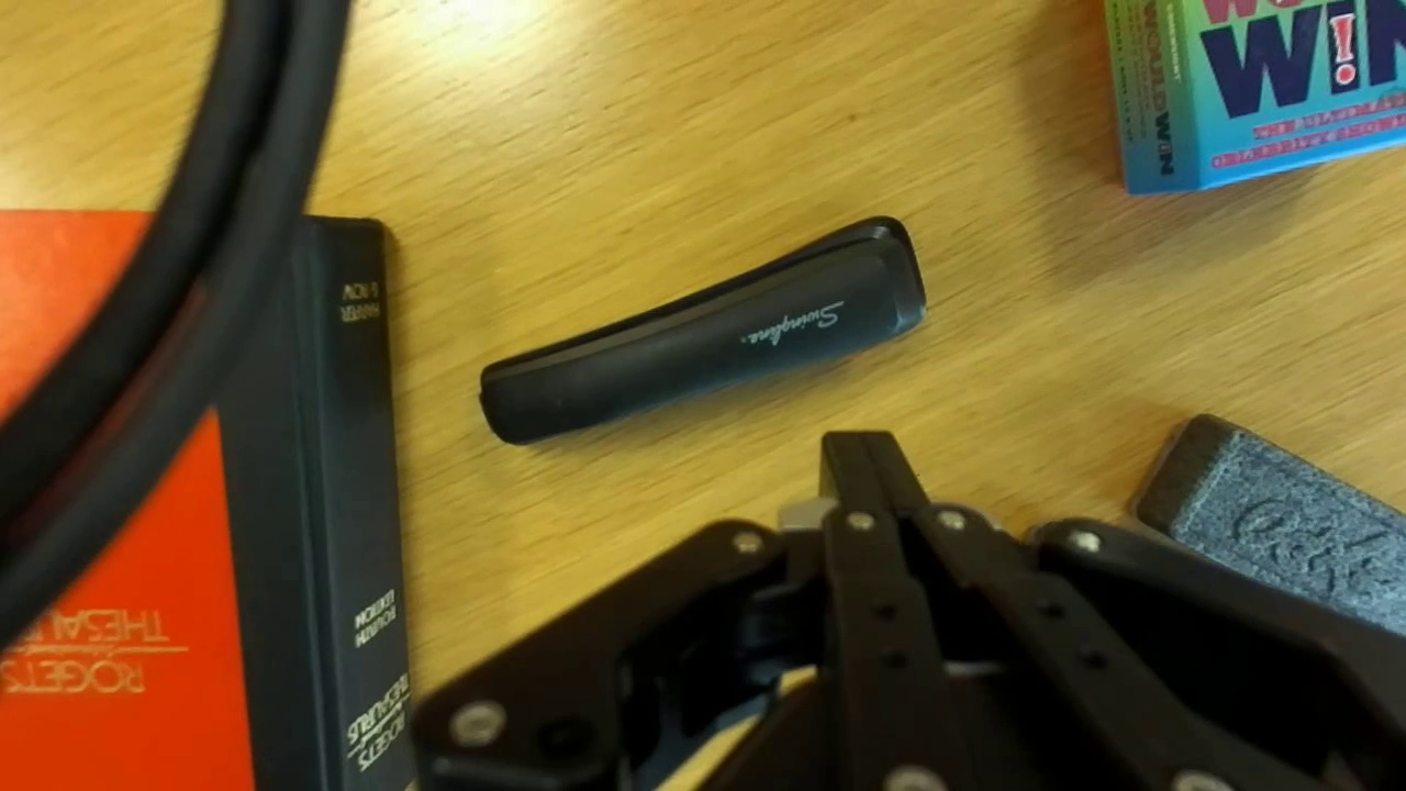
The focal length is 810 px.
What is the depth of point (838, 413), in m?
0.326
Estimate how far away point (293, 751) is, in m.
0.288
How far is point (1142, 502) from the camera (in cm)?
33.2
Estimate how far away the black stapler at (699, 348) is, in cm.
28.6
